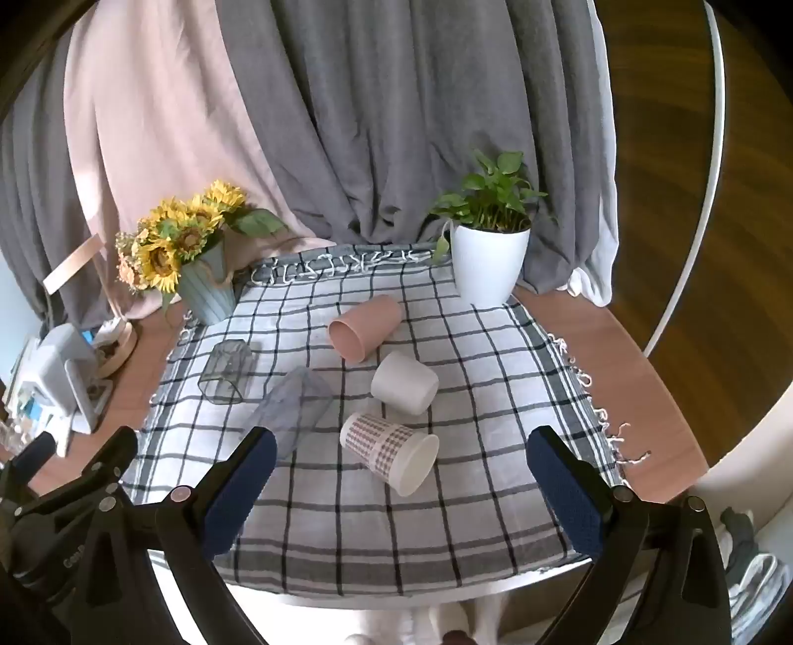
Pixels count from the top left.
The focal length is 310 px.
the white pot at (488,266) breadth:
11.9 centimeters
